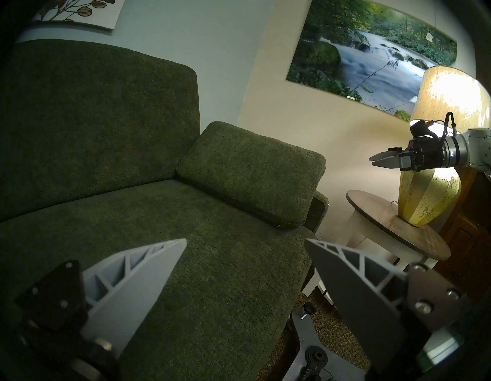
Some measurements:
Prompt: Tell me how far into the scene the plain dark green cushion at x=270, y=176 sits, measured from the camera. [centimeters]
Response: 56.0

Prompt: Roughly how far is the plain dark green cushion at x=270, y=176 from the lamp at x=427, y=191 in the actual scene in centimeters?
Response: 72.7

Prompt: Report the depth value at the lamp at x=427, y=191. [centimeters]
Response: 68.1

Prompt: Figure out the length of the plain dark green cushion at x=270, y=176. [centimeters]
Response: 46.3

